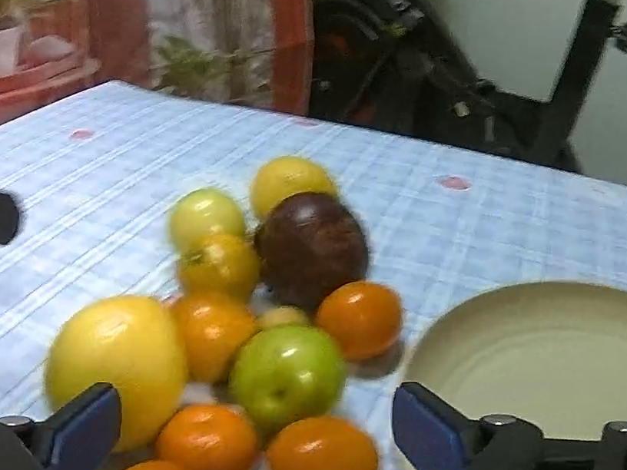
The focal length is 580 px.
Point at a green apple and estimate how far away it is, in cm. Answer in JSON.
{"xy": [289, 372], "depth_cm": 21.2}
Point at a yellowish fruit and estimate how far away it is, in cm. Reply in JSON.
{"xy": [123, 341], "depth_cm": 20.4}
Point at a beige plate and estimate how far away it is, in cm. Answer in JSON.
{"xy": [562, 355], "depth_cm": 25.2}
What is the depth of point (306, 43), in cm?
125.8
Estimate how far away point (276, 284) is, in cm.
29.0
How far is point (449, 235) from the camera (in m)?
0.370
